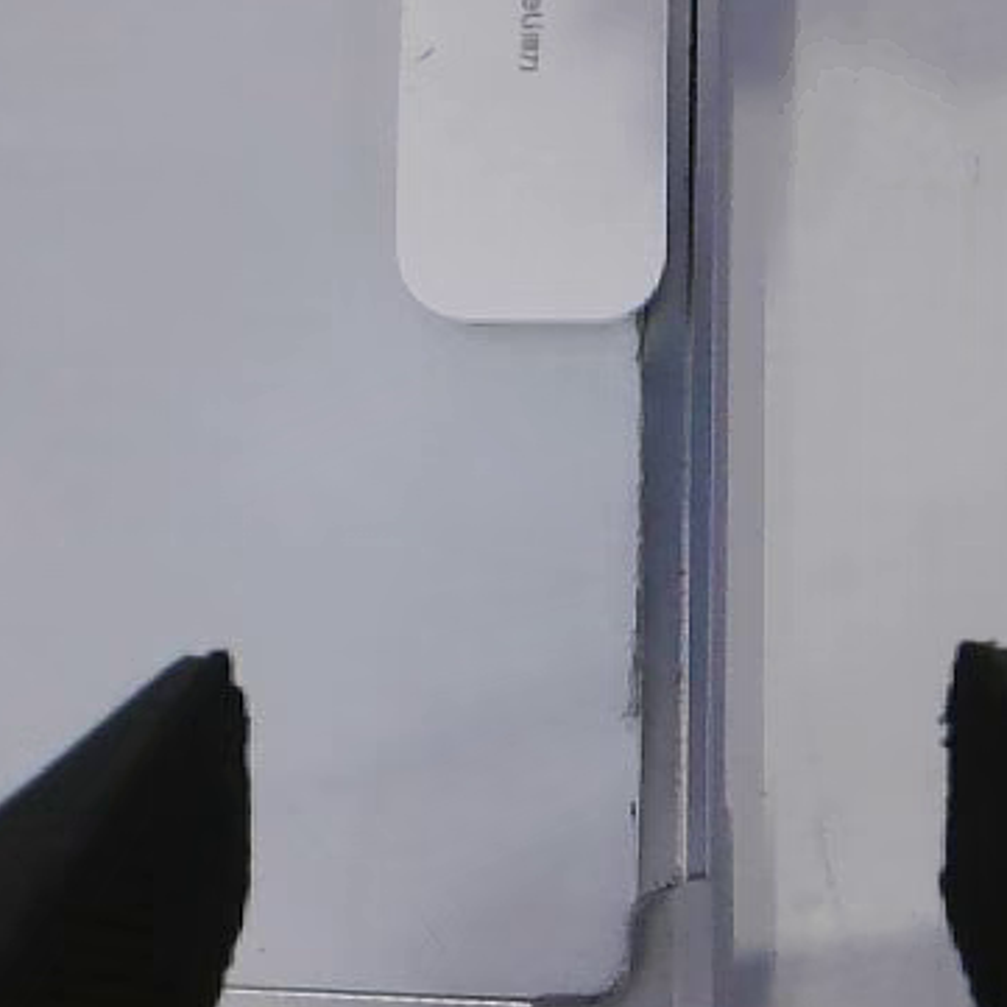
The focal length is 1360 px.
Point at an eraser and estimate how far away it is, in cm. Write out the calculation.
Position in the image: (536, 85)
Opposite edges: (401, 72), (666, 81)
Size in pixels = sqrt((666 - 401)^2 + (81 - 72)^2) = 265 px
True size ≈ 6.0 cm
Depth = focal length * true size / size in pixels = 1360 * 6.0 / 265 = 30.8 cm
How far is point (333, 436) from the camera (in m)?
0.331
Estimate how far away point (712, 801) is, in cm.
31.4
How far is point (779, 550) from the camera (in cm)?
32.8
